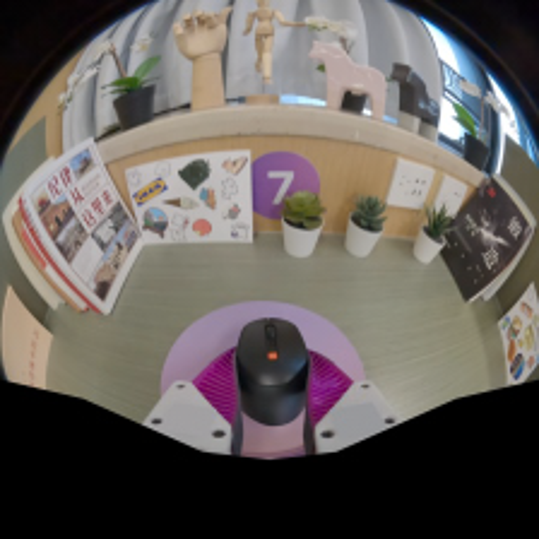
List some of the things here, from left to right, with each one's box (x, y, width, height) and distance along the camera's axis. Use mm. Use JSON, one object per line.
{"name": "sticker sheet", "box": [125, 152, 128, 93], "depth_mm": 300}
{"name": "purple round mat", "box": [161, 301, 205, 156], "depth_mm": 238}
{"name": "purple round sign", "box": [253, 152, 67, 67], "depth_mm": 290}
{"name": "small potted succulent", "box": [282, 190, 43, 67], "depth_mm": 289}
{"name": "small potted succulent", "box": [344, 197, 43, 60], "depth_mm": 304}
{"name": "white power outlet", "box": [387, 159, 49, 50], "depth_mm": 269}
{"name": "small potted succulent", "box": [414, 205, 41, 60], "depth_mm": 290}

